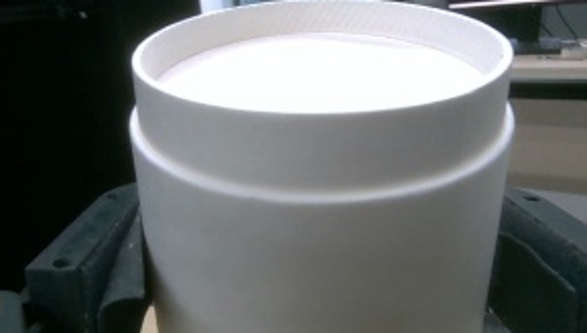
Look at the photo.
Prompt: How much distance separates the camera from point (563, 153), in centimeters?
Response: 147.2 cm

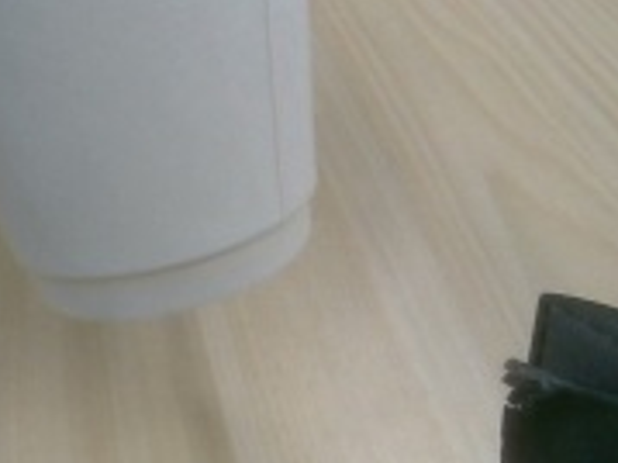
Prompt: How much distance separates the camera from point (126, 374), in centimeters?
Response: 19.7 cm

